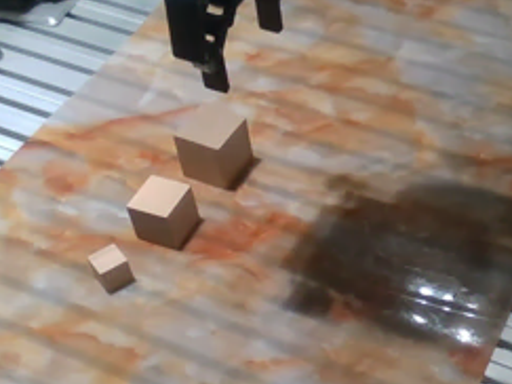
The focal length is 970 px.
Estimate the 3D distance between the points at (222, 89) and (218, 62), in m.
0.028
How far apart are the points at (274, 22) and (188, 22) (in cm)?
13.4
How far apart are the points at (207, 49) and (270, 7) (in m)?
0.110
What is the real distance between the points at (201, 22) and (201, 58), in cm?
2.9
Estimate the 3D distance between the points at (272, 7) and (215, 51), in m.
0.099
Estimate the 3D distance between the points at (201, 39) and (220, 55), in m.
0.037
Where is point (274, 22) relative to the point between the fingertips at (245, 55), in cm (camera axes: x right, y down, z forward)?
2.4, -3.3, 1.6
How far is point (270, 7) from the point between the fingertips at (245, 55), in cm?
4.9
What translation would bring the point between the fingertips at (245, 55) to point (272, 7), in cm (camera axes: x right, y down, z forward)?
2.3, -4.3, 0.5
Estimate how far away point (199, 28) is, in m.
0.736
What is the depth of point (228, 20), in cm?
76.1
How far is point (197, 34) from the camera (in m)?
0.736
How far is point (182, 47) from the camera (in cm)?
75.6
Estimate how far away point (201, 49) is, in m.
0.747
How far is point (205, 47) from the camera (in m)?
0.751
